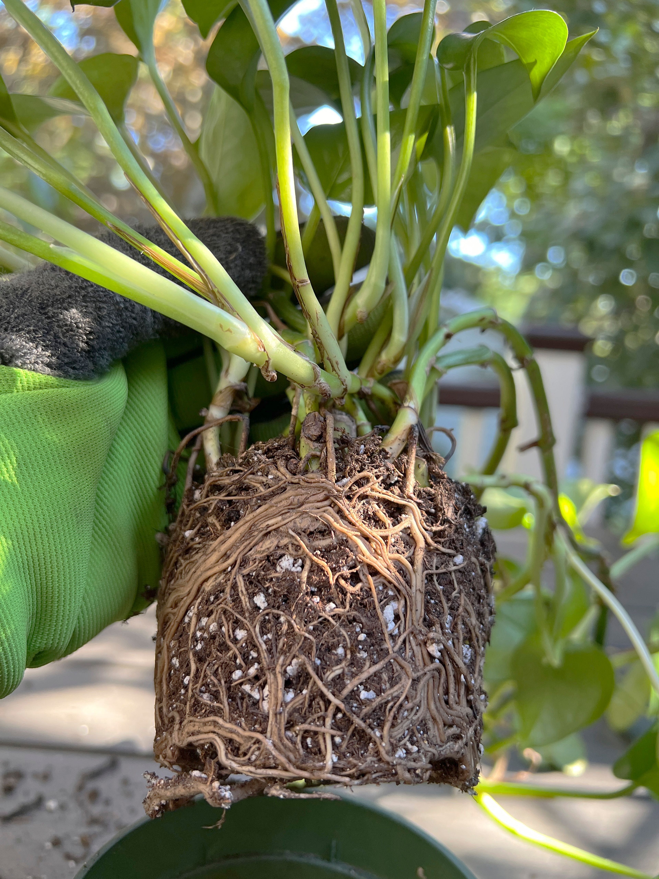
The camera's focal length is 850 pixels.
Prompt: distance camera the green heart-shaped leaf near (519,38)
Response: Its depth is about 286 millimetres.

Prompt: Which is closer: the thick green stem near (460,177), the point at (328,523)?
Response: The nearer one is the point at (328,523).

Prompt: ok so the point at (330,650) and the bare stem near (445,177), which one is further away from the camera in this shot
Response: My answer is the bare stem near (445,177).

